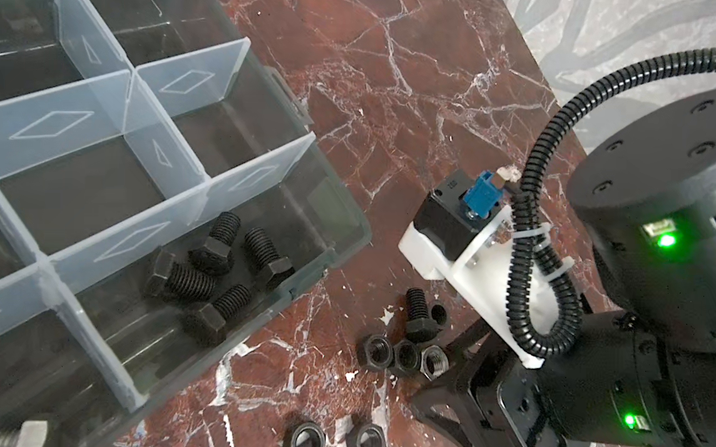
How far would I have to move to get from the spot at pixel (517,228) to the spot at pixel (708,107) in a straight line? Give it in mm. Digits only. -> 77
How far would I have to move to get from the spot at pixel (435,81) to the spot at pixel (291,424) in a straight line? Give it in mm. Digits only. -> 337
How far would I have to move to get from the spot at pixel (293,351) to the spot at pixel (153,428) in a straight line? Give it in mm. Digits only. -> 82
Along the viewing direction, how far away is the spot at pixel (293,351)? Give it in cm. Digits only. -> 25.3
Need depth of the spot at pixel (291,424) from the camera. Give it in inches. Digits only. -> 9.3
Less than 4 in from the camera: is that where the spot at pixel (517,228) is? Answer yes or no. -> No
